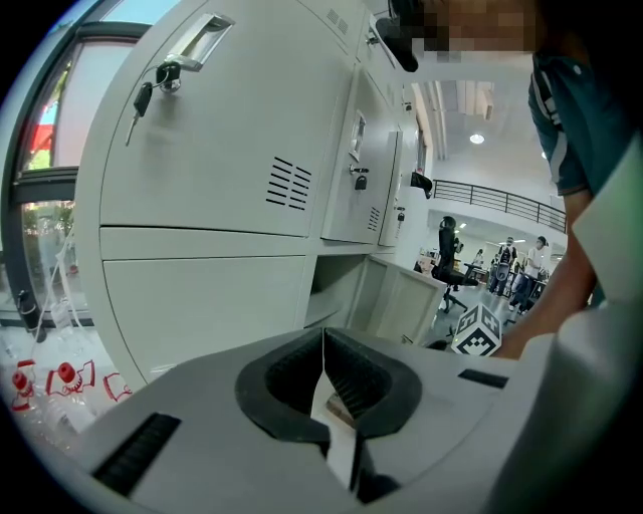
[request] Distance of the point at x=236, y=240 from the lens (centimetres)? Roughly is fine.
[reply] Roughly 17 cm.
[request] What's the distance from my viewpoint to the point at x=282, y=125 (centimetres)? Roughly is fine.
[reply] Around 16 cm.
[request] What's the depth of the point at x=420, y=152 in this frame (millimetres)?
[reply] Its depth is about 4044 mm.
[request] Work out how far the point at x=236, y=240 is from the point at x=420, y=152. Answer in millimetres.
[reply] Straight line: 6276 mm.
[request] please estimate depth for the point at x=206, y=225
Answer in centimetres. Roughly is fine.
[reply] Depth: 14 cm.
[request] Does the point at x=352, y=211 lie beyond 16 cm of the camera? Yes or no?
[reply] yes
